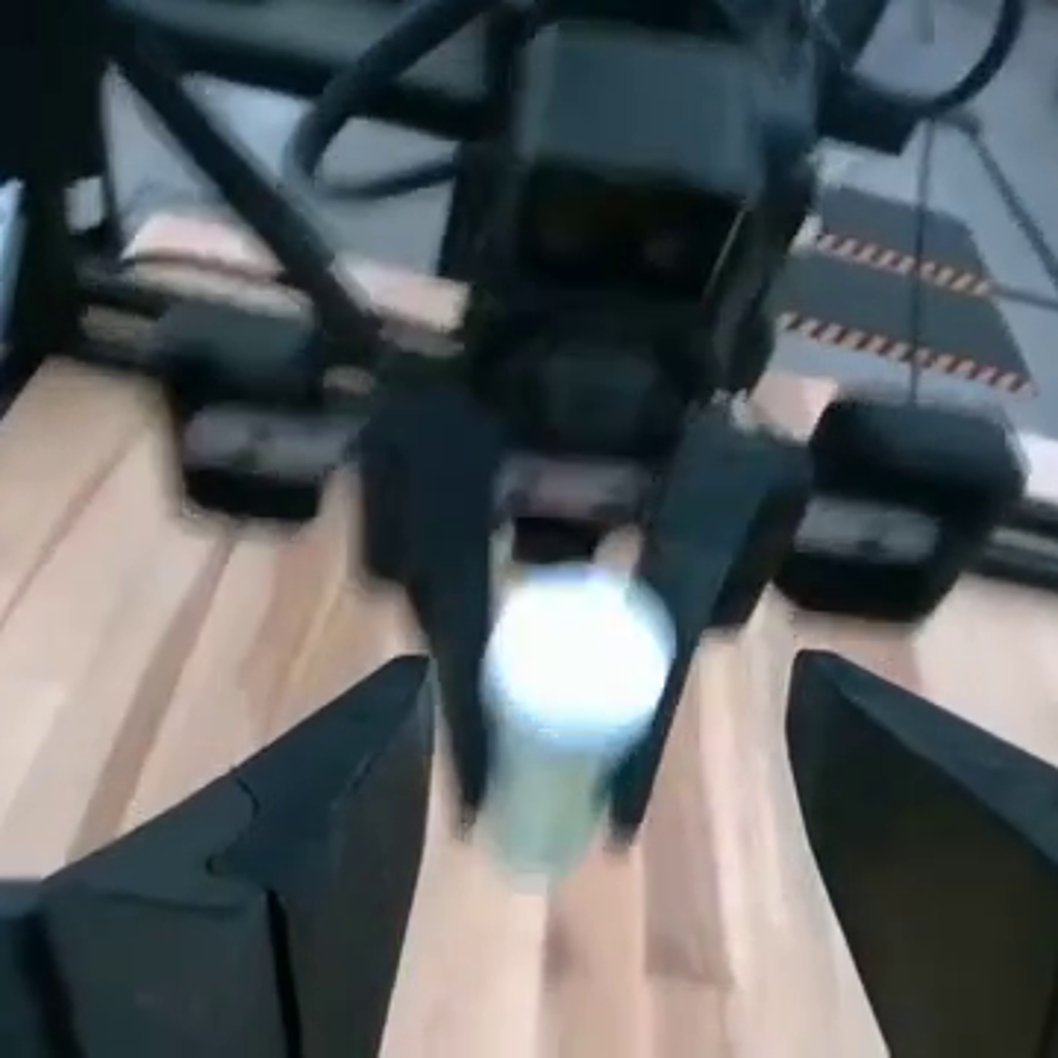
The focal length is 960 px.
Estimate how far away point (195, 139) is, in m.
0.45
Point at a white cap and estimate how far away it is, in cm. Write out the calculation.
Pixel: (580, 648)
Opposite edges: (496, 628), (663, 683)
Span in pixels = √((663 − 496)² + (683 − 628)²) = 176 px
True span ≈ 2.6 cm
Depth = focal length × true span / span in pixels = 960 × 2.6 / 176 = 14.2 cm
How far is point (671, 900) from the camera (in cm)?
41.7
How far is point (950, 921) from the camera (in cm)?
7.3
